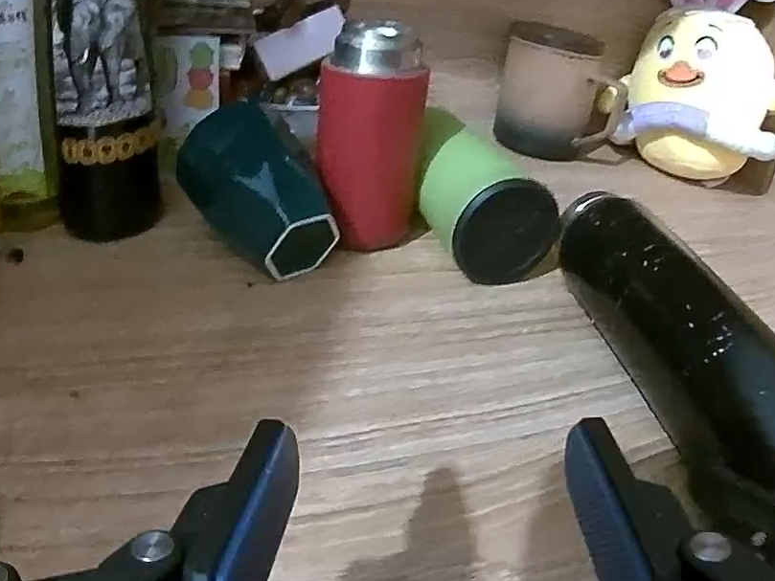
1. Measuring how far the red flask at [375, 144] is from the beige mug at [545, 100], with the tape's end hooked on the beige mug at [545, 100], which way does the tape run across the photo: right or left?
left
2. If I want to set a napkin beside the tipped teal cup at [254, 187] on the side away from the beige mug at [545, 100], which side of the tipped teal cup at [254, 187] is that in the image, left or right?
left
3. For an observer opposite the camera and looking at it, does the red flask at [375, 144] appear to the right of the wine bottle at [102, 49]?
no
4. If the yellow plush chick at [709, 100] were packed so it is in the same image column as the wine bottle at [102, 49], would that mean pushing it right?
no
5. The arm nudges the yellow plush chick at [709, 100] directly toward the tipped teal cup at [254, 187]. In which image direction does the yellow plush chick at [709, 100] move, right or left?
left
